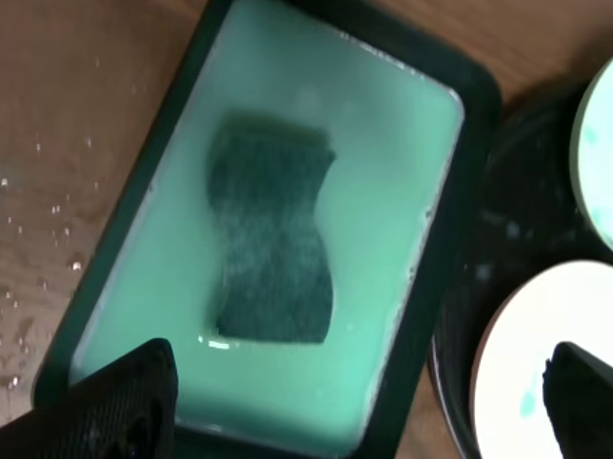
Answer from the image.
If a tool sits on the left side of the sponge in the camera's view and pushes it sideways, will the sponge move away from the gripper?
No.

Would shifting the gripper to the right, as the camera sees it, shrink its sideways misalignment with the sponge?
No.

